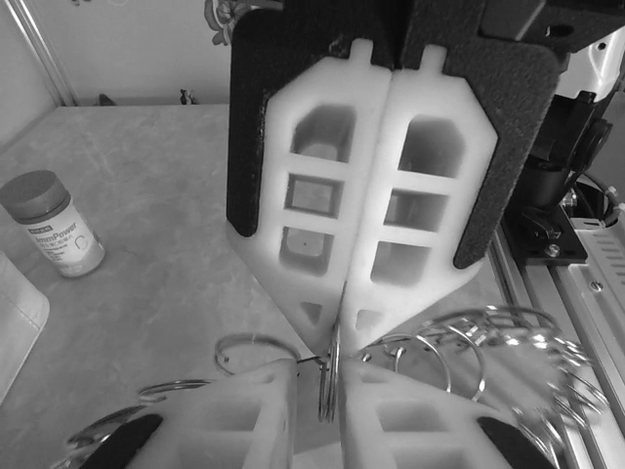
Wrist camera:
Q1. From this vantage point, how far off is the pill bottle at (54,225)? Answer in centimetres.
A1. 36.3 centimetres

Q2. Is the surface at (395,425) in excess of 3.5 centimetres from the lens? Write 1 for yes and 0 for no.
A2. 1

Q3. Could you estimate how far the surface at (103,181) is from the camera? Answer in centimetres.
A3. 54.2 centimetres

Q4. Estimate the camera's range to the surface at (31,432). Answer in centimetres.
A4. 30.2 centimetres

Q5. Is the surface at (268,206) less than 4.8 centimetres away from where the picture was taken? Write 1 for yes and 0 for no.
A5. 0

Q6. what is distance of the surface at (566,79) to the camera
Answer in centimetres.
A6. 33.0 centimetres

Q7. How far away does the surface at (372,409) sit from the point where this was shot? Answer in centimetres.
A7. 6.8 centimetres

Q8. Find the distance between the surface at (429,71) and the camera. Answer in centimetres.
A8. 6.2 centimetres

